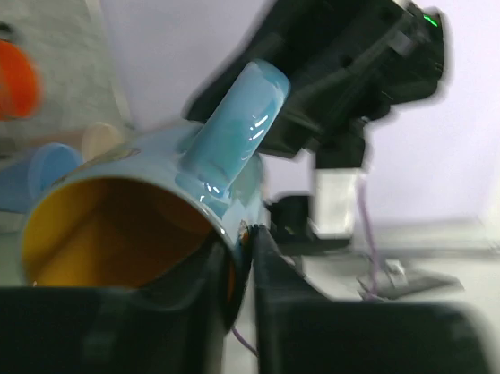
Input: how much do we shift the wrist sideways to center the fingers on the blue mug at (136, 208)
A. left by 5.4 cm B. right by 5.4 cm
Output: A
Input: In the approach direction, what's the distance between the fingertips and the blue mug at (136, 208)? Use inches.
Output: 0.8 in
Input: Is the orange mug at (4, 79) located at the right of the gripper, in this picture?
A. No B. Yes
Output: A
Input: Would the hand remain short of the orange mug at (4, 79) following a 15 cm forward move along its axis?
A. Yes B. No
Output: A
